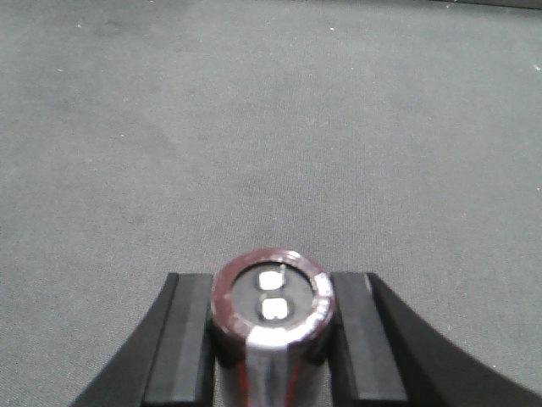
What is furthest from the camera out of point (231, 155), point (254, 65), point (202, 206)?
point (254, 65)

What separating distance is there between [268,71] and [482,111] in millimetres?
293

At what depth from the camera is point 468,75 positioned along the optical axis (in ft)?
1.99

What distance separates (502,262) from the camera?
415 mm

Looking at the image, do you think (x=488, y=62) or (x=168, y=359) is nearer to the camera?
(x=168, y=359)

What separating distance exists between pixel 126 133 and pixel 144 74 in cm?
12.2

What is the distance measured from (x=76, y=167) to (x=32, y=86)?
179 millimetres

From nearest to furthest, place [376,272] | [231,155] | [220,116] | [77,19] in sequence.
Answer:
[376,272] → [231,155] → [220,116] → [77,19]

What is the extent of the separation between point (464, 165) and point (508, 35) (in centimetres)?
31.8

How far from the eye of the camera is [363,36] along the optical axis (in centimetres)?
66.6

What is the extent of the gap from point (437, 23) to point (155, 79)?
0.46 m

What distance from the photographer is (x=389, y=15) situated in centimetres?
70.3

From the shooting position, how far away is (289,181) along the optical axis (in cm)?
47.5

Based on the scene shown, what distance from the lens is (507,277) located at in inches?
15.94

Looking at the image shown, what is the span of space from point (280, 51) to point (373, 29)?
0.536 ft

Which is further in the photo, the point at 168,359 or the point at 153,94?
the point at 153,94

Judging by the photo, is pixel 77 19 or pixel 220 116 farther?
pixel 77 19

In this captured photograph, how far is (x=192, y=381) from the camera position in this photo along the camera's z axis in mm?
77

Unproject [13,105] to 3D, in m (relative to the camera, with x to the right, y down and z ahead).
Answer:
(-0.332, -0.110, 0.548)

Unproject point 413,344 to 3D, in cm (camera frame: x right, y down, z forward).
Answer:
(2.7, 2.9, 8.1)

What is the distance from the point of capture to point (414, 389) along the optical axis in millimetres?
74

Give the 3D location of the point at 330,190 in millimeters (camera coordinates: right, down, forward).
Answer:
(66, 0, 468)

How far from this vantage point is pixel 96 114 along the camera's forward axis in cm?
54.0
